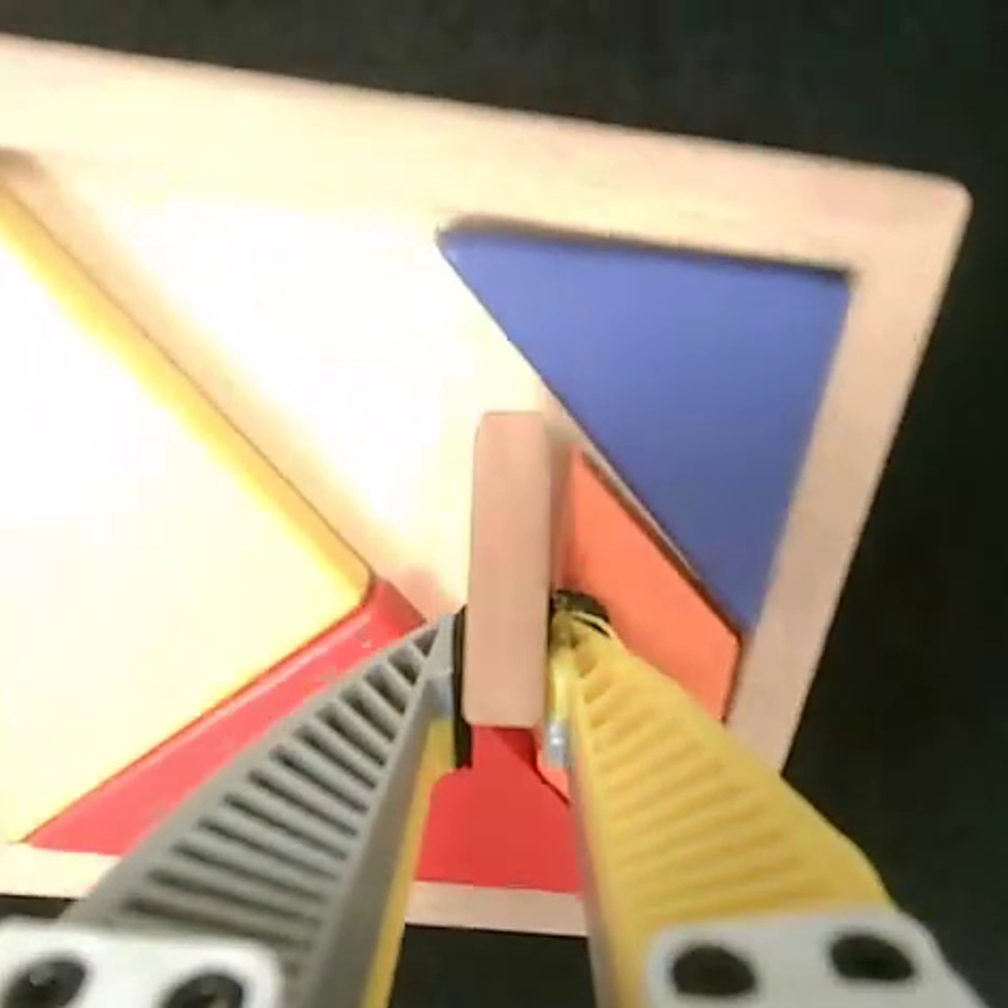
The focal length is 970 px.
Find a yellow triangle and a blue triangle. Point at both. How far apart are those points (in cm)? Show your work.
Yellow triangle: pixel (154, 565), depth ≈ 12.7 cm
Blue triangle: pixel (685, 361), depth ≈ 11.6 cm
Difference across the image ≈ 7.2 cm
Depth difference = 12.7 - 11.6 = 1.1 cm
Distance = √(difference across the image² + depth difference²) = √(7.2² + 1.1²) = 7.3 cm
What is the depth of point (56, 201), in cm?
11.0
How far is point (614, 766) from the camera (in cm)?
9.9
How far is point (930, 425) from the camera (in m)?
0.12
